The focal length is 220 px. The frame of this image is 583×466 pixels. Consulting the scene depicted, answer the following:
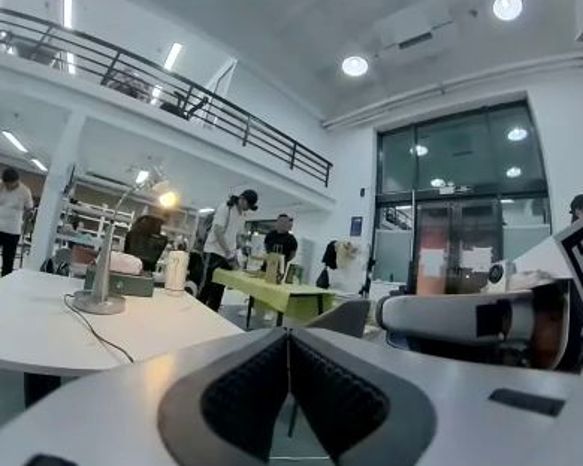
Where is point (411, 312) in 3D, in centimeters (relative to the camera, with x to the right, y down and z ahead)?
(7.7, 5.2, 13.1)

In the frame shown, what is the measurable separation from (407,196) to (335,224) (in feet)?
5.801

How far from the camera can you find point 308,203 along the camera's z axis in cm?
520.5

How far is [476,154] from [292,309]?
4514mm

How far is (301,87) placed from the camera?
4.920m

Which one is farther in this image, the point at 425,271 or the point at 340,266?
the point at 340,266

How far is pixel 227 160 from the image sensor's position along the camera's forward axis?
361.4 centimetres

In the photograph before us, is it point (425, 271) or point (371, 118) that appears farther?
point (371, 118)

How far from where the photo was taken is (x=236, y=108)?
3.812 metres

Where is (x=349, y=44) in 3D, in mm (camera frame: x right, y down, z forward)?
(1211, -3888, 3702)

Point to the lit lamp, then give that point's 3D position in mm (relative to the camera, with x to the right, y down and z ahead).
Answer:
[100,280], at (-523, 137, 506)

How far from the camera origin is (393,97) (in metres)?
4.229

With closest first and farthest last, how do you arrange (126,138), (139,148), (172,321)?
1. (172,321)
2. (126,138)
3. (139,148)

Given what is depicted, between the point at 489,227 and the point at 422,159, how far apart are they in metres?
2.009

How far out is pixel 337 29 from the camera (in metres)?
3.427

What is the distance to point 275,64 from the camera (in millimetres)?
4306

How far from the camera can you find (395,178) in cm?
479.4

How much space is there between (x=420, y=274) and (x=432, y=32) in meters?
4.576
